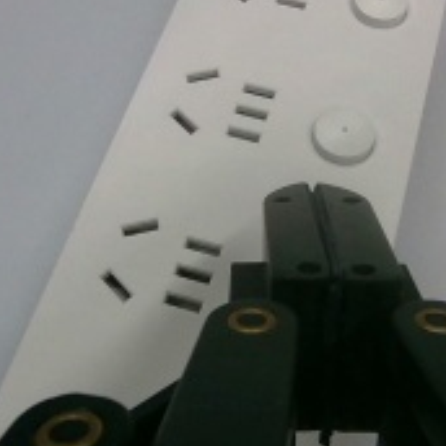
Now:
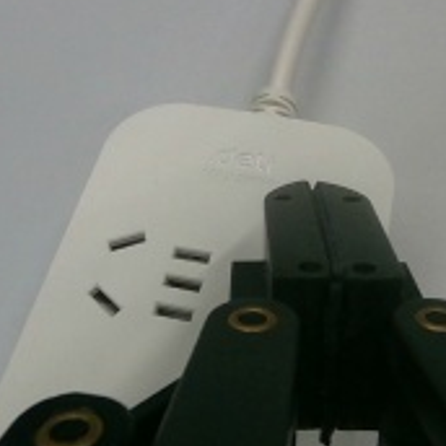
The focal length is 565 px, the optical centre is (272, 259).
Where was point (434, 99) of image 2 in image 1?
out of view
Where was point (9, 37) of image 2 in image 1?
out of view
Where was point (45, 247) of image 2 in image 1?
out of view
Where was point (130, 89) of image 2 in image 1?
out of view
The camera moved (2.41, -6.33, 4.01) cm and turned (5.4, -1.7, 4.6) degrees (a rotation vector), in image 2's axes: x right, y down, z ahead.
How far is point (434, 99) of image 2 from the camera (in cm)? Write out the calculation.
In image 1: out of view, so can't triangulate
Depth ≈ 17.7 cm
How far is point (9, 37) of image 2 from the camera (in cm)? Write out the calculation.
In image 1: out of view, so can't triangulate
Depth ≈ 20.1 cm
